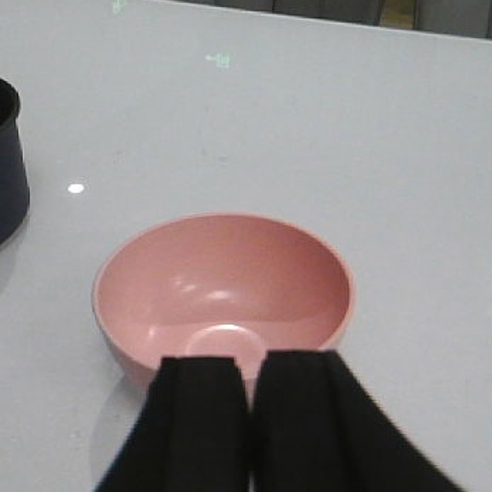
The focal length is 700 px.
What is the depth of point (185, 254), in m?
0.414
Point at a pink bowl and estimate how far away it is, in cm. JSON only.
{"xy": [240, 285], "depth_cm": 42.2}
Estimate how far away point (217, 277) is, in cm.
42.2
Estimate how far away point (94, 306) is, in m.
0.344
